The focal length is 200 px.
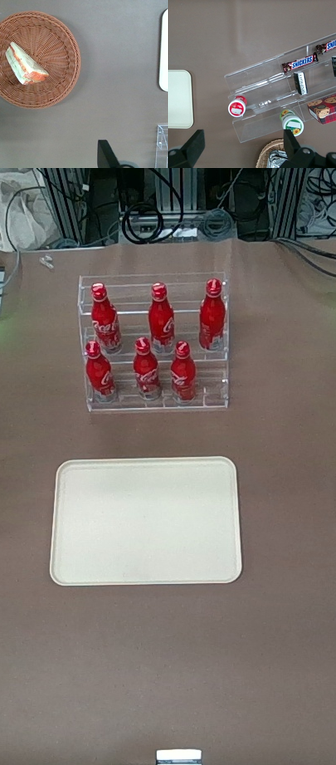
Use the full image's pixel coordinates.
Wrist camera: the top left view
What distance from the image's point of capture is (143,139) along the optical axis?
70.3 cm

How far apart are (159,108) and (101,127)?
0.207m

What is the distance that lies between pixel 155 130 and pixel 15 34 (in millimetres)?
569

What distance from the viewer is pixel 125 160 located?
0.718 meters

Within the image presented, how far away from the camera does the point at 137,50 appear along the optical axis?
0.633 m

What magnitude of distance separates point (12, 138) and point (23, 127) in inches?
2.31

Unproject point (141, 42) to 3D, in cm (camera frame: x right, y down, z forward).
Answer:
(18.1, -13.3, 62.8)

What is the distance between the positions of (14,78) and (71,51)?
207 mm

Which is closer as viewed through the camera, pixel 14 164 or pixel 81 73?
pixel 81 73

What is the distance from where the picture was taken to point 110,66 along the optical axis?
0.640 metres

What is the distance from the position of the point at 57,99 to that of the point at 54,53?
0.143 m

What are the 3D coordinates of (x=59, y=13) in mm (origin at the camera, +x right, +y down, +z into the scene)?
(-76, -220, 595)

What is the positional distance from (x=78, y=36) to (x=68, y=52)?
0.063 metres

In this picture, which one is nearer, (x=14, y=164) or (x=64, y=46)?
(x=64, y=46)

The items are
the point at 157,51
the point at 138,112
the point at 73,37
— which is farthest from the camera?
the point at 138,112

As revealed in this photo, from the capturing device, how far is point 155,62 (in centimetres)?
64.4

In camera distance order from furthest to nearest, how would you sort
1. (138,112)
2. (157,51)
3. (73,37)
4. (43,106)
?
(138,112), (157,51), (43,106), (73,37)

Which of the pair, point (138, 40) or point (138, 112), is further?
point (138, 112)

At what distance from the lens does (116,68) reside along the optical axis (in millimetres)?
643

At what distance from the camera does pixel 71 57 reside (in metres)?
0.597

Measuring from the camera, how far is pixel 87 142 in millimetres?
697

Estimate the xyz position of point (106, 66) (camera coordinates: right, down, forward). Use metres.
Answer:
(0.070, -0.056, 0.639)

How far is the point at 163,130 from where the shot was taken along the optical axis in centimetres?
69.8
